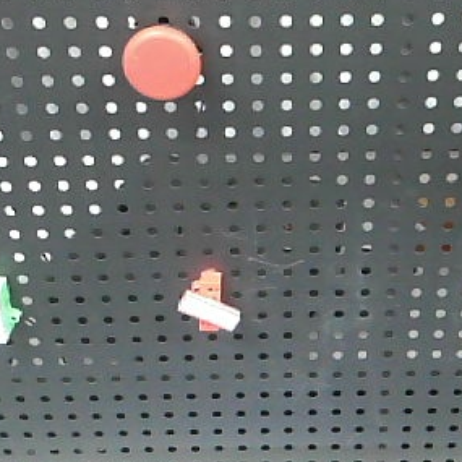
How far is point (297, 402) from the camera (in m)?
0.527
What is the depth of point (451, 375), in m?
0.519
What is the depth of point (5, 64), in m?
0.421
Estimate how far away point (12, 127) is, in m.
0.434
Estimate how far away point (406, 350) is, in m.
0.508
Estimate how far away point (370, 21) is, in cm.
41.5
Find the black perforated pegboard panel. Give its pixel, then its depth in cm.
(158, 138), 44.0 cm
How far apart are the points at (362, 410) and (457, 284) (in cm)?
11.4
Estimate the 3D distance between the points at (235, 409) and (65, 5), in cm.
28.1
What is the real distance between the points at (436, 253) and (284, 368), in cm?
12.7
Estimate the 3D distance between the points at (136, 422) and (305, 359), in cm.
12.4
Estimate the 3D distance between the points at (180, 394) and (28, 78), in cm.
22.9
